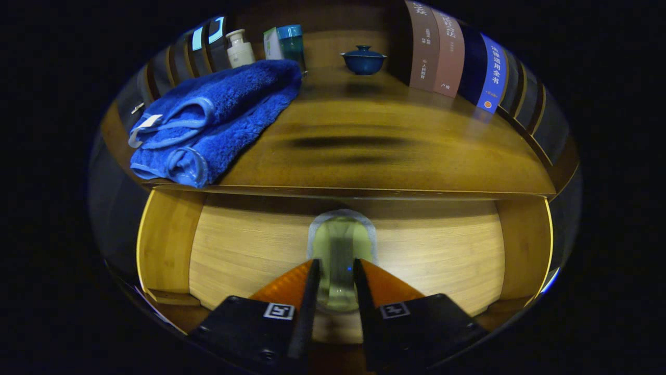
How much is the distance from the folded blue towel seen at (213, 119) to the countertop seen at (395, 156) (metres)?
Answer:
0.120 metres
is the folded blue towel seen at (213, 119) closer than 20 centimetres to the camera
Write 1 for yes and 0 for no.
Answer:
1
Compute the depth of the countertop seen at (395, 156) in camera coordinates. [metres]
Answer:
0.099 metres
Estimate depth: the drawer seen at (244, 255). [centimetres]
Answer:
18.1 centimetres
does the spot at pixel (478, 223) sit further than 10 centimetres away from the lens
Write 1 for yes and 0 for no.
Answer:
1
